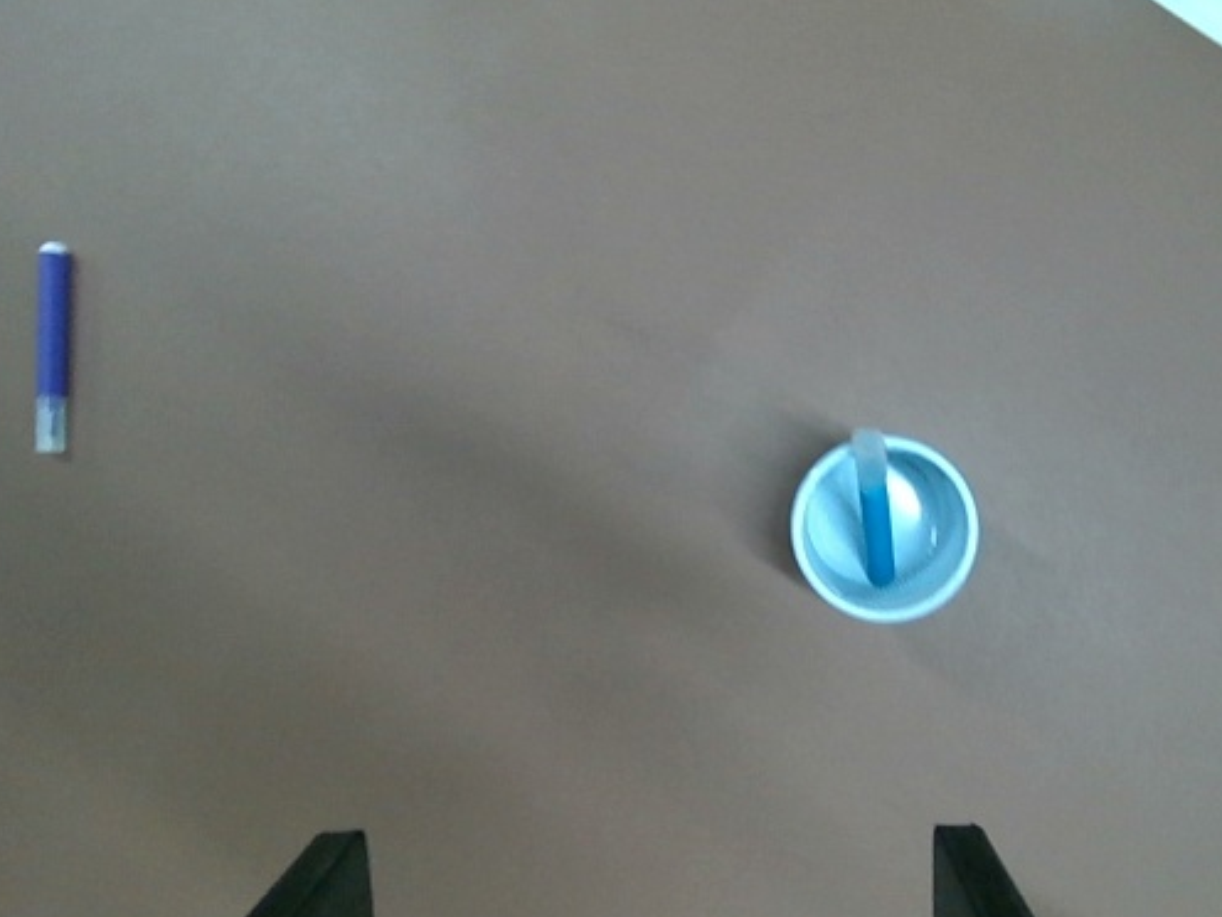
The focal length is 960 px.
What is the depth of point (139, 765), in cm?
60.4
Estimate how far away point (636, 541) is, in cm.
57.3
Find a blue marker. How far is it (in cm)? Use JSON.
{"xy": [55, 267], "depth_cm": 59.6}
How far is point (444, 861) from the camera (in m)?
0.585
